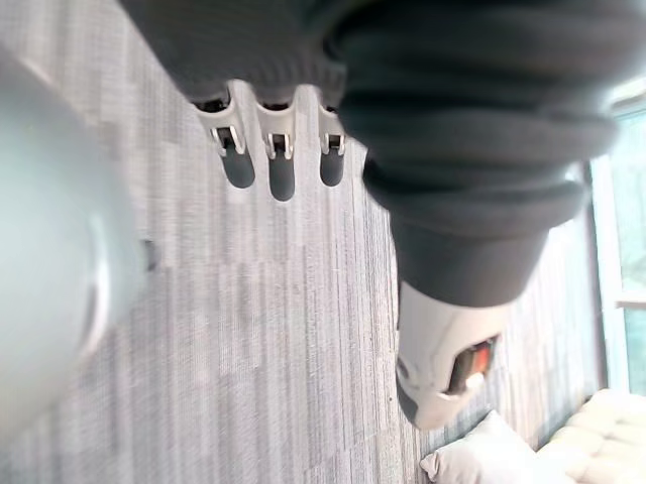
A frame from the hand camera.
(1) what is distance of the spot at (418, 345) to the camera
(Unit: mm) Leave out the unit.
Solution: 92
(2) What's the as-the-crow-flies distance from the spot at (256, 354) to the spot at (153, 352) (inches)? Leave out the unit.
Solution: 7.6
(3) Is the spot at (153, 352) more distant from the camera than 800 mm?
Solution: nope
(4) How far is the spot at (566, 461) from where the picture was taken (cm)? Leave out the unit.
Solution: 114.1
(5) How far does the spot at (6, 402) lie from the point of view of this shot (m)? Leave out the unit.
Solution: 0.177
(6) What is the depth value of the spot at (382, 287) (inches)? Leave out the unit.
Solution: 34.4
